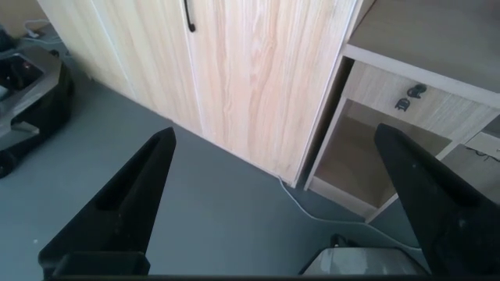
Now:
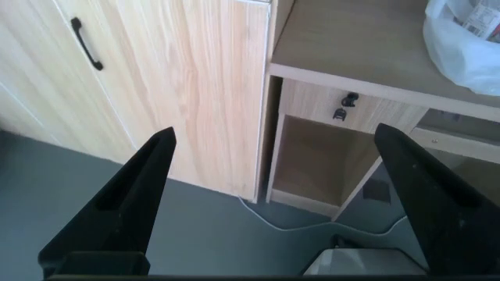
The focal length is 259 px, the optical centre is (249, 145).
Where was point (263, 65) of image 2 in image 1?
[339, 46]
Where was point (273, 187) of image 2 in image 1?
[315, 175]
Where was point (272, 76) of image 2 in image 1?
[344, 57]
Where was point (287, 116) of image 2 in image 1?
[348, 100]
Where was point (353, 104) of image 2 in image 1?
[419, 96]
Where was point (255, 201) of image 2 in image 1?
[293, 186]
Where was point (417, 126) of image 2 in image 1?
[483, 130]
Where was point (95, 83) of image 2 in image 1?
[184, 44]
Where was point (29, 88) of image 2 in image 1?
[127, 43]
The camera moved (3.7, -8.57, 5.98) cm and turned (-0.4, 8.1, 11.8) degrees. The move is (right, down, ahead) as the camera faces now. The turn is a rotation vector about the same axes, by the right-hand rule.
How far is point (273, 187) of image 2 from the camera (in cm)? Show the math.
Match in image 1: (315, 175)
Lens distortion: small
Without the rotation = (315, 175) rotated by (0.4, -8.1, -11.8) degrees = (282, 162)
Shift in y = 162 − 187 = -25 px
Pixels from centre = 162 − 145 = 17 px
Depth = (focal length × move down − pixels from centre × move ahead) ÷ shift = (259 × (-8.57) − 17 × 5.98) ÷ (-25) = (-2219.63 − 101.66) ÷ (-25) = -2321.29 ÷ (-25) = 92.9 cm
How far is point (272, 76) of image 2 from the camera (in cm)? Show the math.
Match in image 1: (344, 57)
Lens distortion: small
Without the rotation = (344, 57) rotated by (0.4, -8.1, -11.8) degrees = (286, 45)
Shift in y = 45 − 76 = -31 px
Pixels from centre = 45 − 145 = -100 px
Depth = (focal length × move down − pixels from centre × move ahead) ÷ shift = (259 × (-8.57) − (-100) × 5.98) ÷ (-31) = (-2219.63 − (-598)) ÷ (-31) = -1621.63 ÷ (-31) = 52.3 cm
